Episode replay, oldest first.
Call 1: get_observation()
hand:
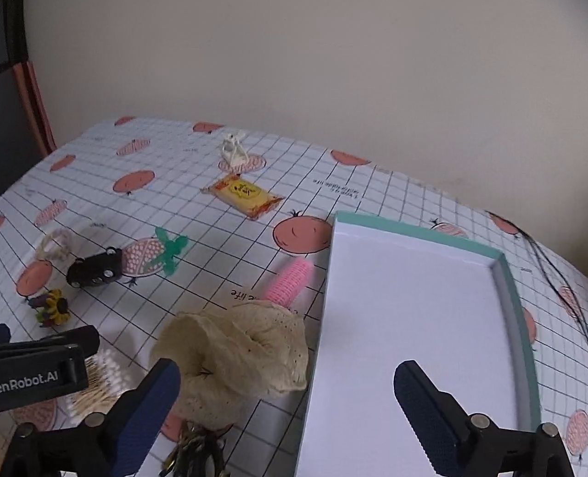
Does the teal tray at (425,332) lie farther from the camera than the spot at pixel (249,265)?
No
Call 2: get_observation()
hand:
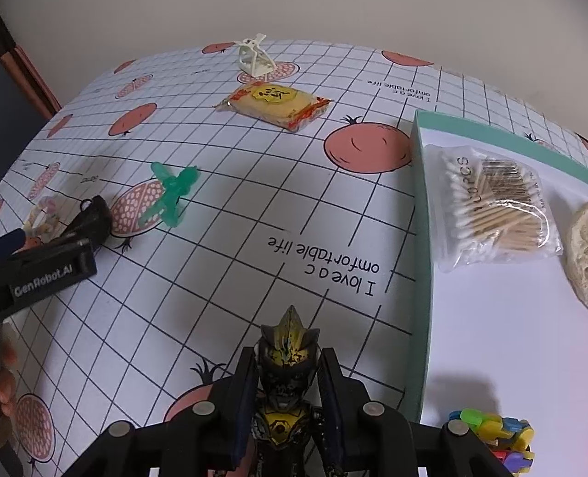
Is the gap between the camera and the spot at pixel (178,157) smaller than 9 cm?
No
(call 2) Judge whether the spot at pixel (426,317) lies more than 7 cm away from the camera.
Yes
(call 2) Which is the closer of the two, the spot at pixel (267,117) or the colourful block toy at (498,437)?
The colourful block toy at (498,437)
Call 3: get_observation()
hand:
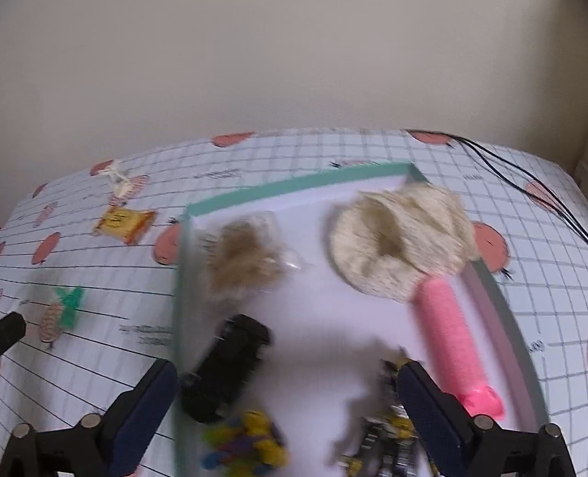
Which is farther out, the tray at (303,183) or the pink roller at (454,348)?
The tray
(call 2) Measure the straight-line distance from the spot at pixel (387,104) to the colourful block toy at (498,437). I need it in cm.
26.5 cm
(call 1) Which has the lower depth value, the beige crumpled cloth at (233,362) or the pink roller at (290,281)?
The beige crumpled cloth
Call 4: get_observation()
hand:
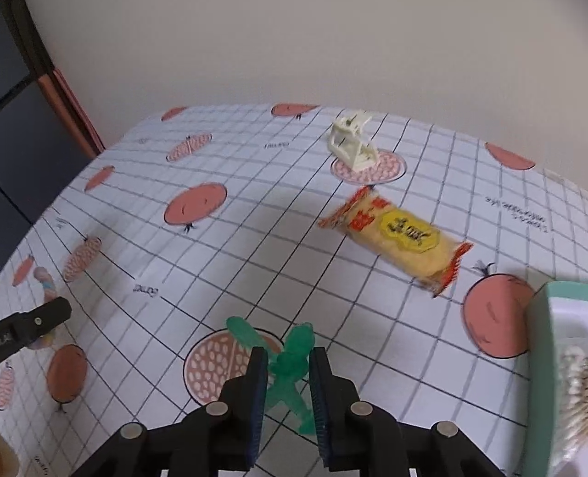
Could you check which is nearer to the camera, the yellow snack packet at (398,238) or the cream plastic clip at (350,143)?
The yellow snack packet
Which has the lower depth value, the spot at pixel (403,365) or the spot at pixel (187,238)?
The spot at pixel (403,365)
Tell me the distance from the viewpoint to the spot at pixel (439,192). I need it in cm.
22.7 cm
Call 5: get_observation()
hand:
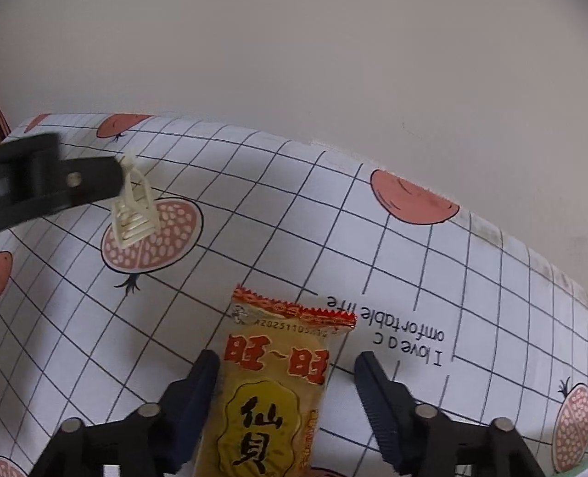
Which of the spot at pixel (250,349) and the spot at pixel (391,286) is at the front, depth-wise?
The spot at pixel (250,349)
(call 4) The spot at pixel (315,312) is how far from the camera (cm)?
17.8 cm
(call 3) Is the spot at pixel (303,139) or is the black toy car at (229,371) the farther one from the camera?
The spot at pixel (303,139)
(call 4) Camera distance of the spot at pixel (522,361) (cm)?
12.3 cm
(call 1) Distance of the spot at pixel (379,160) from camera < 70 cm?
Yes
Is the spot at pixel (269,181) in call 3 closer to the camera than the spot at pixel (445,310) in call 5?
No
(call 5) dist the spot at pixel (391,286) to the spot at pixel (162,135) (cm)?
22.5 cm
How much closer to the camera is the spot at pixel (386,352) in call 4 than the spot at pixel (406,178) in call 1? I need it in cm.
28.7 cm
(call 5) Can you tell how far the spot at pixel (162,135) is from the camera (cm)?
22.6 cm
